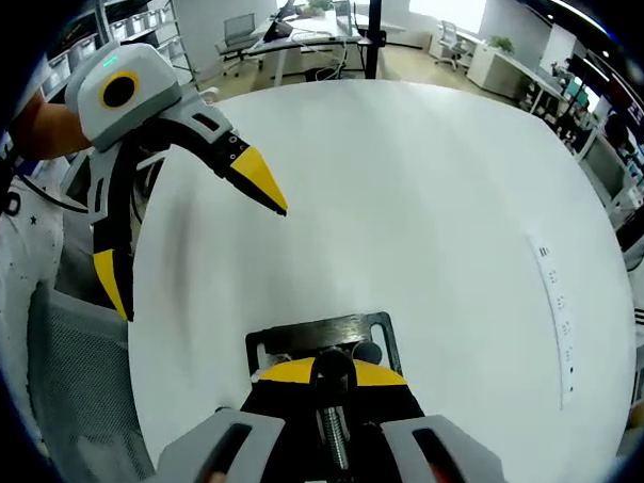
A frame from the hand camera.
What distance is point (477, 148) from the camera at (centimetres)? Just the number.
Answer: 30.9
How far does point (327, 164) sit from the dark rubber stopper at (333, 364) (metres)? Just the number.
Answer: 0.248
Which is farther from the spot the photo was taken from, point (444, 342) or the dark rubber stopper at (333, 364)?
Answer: point (444, 342)
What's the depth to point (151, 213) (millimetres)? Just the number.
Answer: 278
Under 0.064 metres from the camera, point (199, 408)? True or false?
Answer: False.
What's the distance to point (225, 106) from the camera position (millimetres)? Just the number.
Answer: 407
